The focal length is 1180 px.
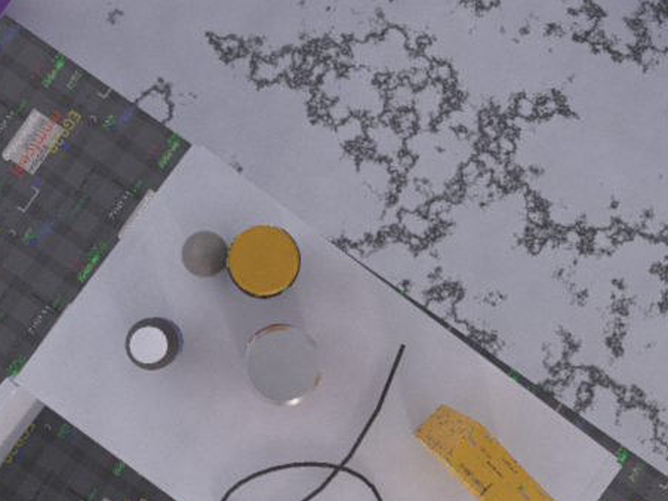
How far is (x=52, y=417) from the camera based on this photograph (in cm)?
138.6

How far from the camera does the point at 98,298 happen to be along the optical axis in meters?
1.075

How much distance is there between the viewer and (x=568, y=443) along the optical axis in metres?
1.097

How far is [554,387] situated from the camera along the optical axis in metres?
2.312

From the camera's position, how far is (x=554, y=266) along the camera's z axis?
91.48 inches

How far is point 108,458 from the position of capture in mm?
1388

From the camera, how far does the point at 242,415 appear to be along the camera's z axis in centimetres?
107.8

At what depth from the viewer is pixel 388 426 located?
3.565ft
